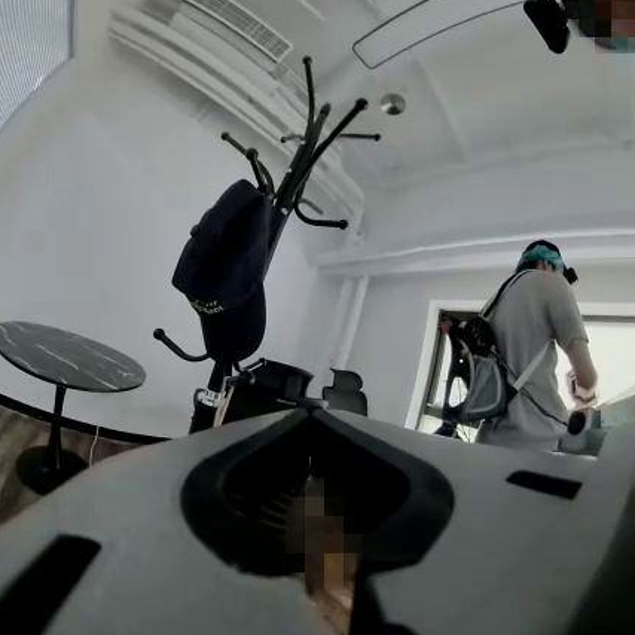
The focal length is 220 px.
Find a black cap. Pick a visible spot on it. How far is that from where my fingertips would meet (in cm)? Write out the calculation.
Where the fingertips would meet: at (322, 403), depth ≈ 11.0 cm
Black cap: at (222, 268), depth ≈ 27.9 cm
Forward = object depth - fingertip depth = 27.9 - 11.0 = 16.9 cm
Right of the fingertips ≈ -11.7 cm
Down from the fingertips ≈ -9.5 cm
Straight-line distance = √(forward² + right² + down²) = √(16.9² + (-11.7)² + (-9.5)²) = 22.6 cm
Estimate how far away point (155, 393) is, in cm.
136.6
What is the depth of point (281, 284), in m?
2.147
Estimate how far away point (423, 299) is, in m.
1.853
